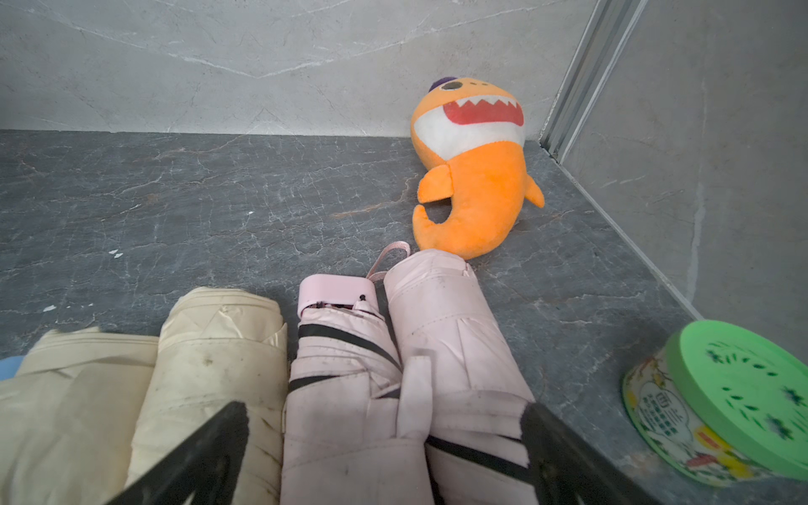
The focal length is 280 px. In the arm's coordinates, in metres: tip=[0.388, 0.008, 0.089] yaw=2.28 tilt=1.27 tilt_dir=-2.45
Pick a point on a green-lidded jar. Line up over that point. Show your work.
Green-lidded jar: pixel (720, 393)
Going straight down, the gripper lands at: (395, 450)
Gap right in the image ≈ 0.158 m
Gap up in the image ≈ 0.025 m
Image right, in the arm's axes = (cos(yaw), sin(yaw)) = (cos(2.28), sin(2.28)) = (-0.651, 0.759)
Image up, in the arm's axes = (-sin(yaw), cos(yaw)) = (-0.759, -0.651)
Move = gap right × image right + gap up × image up = 0.158 × (-0.651, 0.759) + 0.025 × (-0.759, -0.651) = (-0.122, 0.104) m
New position = tip + move = (0.388, 0.008) + (-0.122, 0.104) = (0.266, 0.112) m
Distance to move = √((-0.122)² + 0.104²) = 0.160 m
Lined up before the move (within 0.02 m)? 0.160 ≥ 0.02, so no
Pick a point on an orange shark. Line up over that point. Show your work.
Orange shark: pixel (471, 175)
Going straight down, the gripper lands at: (395, 450)
Gap right in the image ≈ 0.066 m
Gap up in the image ≈ 0.195 m
Image right, in the arm's axes = (cos(yaw), sin(yaw)) = (cos(2.28), sin(2.28)) = (-0.651, 0.759)
Image up, in the arm's axes = (-sin(yaw), cos(yaw)) = (-0.759, -0.651)
Move = gap right × image right + gap up × image up = 0.066 × (-0.651, 0.759) + 0.195 × (-0.759, -0.651) = (-0.191, -0.077) m
New position = tip + move = (0.388, 0.008) + (-0.191, -0.077) = (0.197, -0.069) m
Distance to move = √((-0.191)² + (-0.077)²) = 0.206 m
Lined up before the move (within 0.02 m)? 0.206 ≥ 0.02, so no
